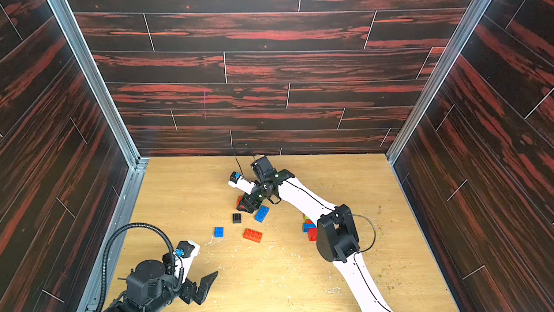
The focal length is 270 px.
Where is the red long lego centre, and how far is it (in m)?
(249, 234), 0.968 m
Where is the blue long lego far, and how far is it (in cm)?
(261, 215), 102.2 cm
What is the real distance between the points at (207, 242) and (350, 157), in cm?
75.3
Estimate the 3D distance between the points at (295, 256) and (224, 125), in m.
0.586
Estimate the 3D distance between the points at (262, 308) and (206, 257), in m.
0.255
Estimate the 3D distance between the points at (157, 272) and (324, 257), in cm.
41.8
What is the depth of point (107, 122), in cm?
105.2
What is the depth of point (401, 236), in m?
0.972
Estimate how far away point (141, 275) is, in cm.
52.0
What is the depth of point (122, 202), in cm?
114.2
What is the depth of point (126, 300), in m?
0.528
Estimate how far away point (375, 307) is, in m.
0.664
